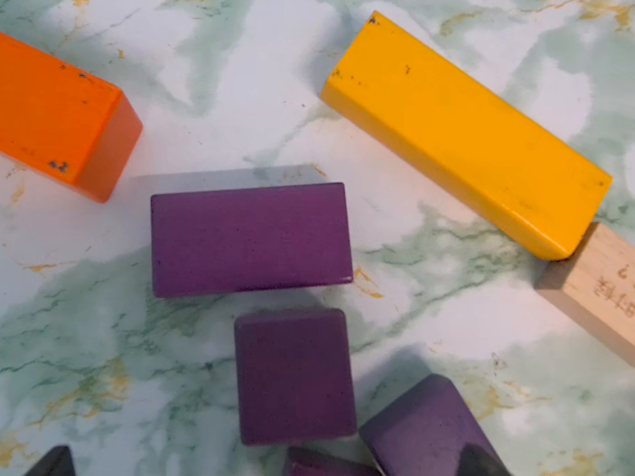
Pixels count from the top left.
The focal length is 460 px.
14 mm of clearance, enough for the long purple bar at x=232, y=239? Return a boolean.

false

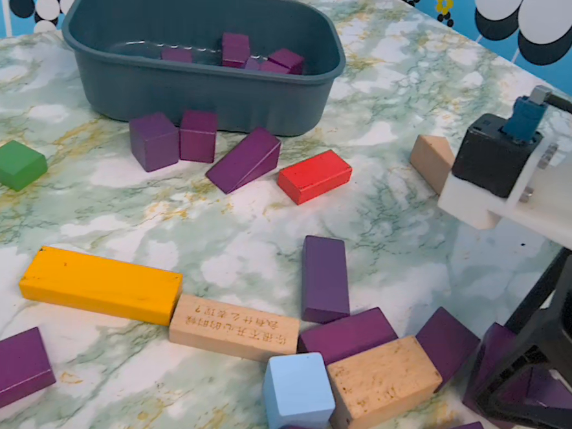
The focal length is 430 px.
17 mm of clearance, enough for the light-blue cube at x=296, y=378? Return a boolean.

false

